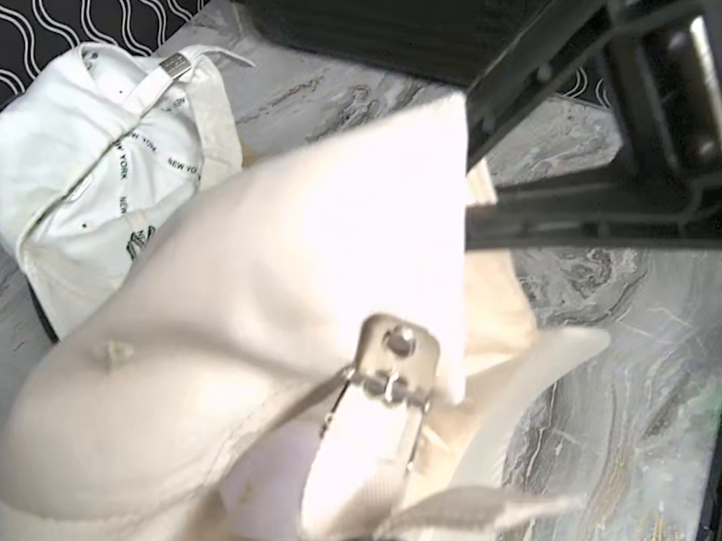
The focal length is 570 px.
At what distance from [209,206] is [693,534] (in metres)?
0.404

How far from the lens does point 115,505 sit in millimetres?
121

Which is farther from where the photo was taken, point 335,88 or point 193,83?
point 335,88

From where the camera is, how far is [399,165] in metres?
0.114

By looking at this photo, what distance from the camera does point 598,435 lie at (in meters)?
0.418

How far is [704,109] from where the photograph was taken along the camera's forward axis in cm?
11.1

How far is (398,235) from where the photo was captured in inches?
4.51

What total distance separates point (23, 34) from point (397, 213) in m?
0.660

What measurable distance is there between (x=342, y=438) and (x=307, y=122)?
554mm

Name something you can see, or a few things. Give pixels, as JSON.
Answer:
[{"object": "strap", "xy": [352, 468]}]

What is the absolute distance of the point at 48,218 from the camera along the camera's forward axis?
392 mm

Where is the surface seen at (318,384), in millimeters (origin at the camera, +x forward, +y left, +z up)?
(117, 8, -21)

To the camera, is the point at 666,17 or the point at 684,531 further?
the point at 684,531

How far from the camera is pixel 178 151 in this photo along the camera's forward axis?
1.530 feet

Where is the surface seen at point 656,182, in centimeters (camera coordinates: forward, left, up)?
(12.4, -6.6, 1.8)

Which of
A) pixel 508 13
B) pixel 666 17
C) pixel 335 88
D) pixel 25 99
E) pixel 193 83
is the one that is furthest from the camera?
pixel 335 88

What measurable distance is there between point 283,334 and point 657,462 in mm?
386

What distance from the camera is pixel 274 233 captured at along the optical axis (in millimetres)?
110
